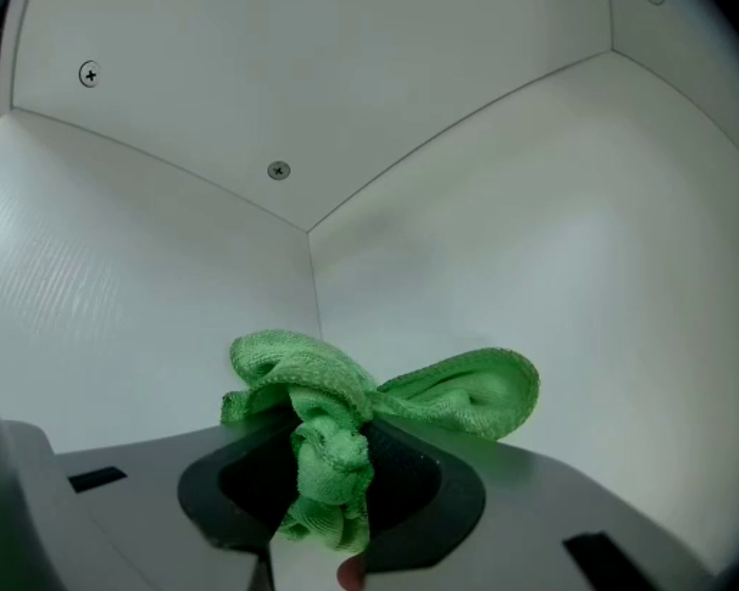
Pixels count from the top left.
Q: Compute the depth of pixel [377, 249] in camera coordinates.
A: Approximately 6.4 inches
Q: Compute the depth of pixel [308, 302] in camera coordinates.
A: Approximately 6.2 inches
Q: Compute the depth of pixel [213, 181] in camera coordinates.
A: Approximately 4.7 inches
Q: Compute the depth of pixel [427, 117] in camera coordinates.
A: Approximately 4.8 inches
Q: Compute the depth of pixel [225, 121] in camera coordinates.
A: Approximately 3.6 inches
